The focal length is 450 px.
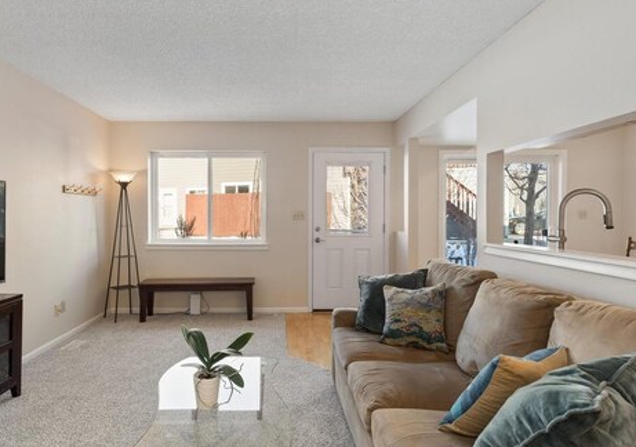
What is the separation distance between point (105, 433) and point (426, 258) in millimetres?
4670

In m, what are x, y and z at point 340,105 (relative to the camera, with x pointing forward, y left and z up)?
(4.86, -0.22, 1.26)

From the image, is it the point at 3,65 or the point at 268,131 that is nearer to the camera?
the point at 3,65

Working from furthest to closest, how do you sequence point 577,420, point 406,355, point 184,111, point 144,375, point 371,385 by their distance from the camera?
point 184,111 → point 144,375 → point 406,355 → point 371,385 → point 577,420

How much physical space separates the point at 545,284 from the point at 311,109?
125 inches

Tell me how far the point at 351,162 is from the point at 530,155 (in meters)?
2.16

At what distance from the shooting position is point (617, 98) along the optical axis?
6.96 ft

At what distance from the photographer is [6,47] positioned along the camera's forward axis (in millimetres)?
3073

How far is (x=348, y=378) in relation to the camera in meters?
2.40

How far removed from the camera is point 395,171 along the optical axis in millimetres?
5760

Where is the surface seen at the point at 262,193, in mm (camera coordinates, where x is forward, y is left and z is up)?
(5678, 713, 376)

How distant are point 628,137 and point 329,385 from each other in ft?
15.1

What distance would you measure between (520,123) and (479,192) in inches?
25.6

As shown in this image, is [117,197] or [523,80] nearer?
[523,80]

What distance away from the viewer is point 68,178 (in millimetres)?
4358

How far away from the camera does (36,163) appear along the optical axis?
3769mm

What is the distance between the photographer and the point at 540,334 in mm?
2002

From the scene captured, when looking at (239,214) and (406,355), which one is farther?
(239,214)

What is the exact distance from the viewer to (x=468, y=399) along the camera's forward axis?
1629 mm

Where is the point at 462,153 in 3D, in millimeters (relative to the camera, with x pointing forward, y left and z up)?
(6231, -1920, 933)

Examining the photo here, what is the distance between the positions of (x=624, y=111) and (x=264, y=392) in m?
2.15

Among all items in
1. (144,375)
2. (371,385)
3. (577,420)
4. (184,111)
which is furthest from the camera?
(184,111)

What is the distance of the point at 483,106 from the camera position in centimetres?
338
